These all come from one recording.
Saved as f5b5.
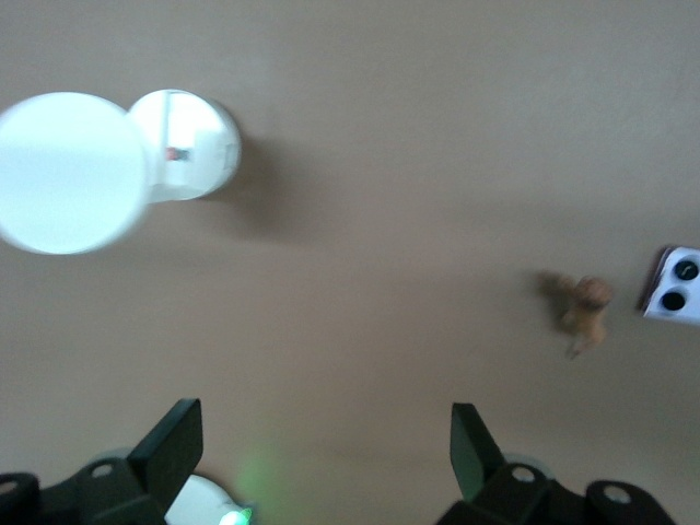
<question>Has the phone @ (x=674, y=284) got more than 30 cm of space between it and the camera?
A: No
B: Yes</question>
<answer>B</answer>
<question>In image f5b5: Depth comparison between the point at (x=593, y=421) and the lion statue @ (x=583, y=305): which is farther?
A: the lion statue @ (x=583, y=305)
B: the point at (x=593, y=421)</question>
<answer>B</answer>
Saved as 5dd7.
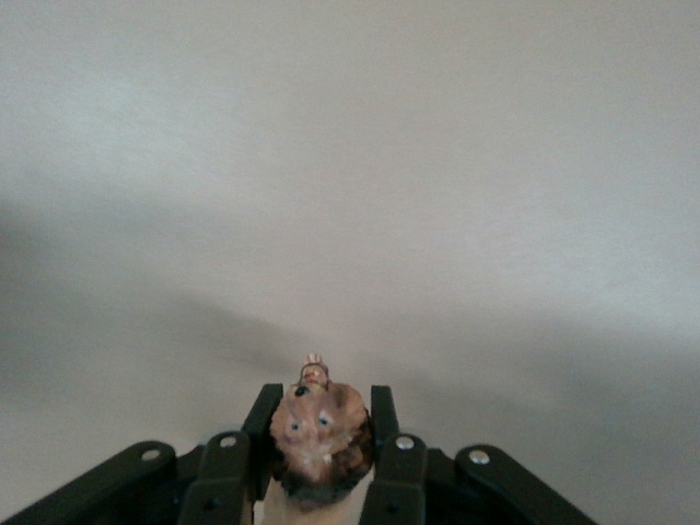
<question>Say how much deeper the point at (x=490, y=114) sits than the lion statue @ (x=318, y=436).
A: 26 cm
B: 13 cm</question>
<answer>B</answer>
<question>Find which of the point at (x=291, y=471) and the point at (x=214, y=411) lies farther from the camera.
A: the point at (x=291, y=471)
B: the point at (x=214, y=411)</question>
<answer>B</answer>
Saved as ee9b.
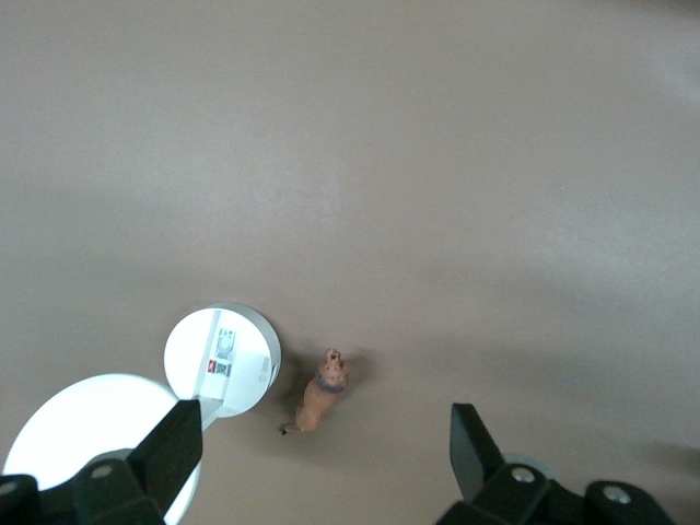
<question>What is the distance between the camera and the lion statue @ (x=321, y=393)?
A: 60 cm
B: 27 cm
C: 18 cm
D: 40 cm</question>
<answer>D</answer>
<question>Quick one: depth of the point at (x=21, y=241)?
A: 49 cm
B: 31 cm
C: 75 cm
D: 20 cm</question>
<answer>A</answer>
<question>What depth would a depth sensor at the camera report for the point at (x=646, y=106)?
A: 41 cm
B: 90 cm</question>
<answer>A</answer>
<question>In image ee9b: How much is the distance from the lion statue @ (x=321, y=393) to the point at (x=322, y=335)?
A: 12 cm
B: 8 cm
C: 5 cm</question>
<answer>B</answer>
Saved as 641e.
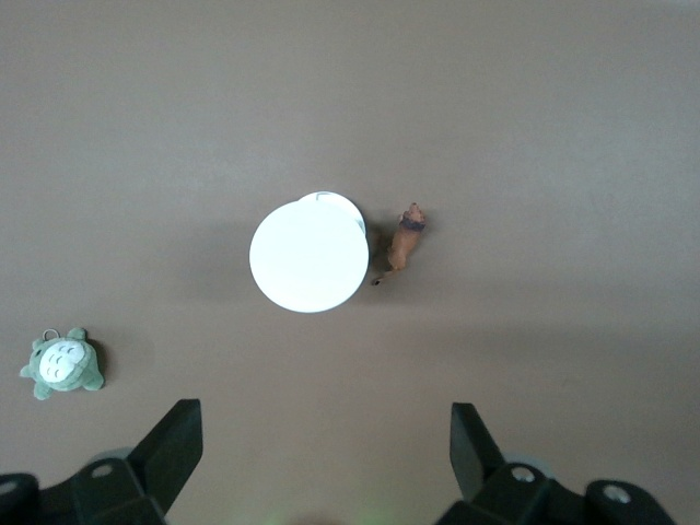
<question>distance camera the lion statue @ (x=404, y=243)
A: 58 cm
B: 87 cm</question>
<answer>A</answer>
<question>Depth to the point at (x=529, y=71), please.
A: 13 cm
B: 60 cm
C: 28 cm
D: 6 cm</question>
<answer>B</answer>
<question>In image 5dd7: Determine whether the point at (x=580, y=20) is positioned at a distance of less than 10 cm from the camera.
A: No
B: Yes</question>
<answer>A</answer>
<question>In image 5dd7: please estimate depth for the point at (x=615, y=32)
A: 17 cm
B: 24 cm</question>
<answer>B</answer>
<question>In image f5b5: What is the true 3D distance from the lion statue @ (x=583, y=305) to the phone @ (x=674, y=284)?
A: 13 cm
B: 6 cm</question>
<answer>A</answer>
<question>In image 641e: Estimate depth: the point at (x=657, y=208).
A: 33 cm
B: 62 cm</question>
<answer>B</answer>
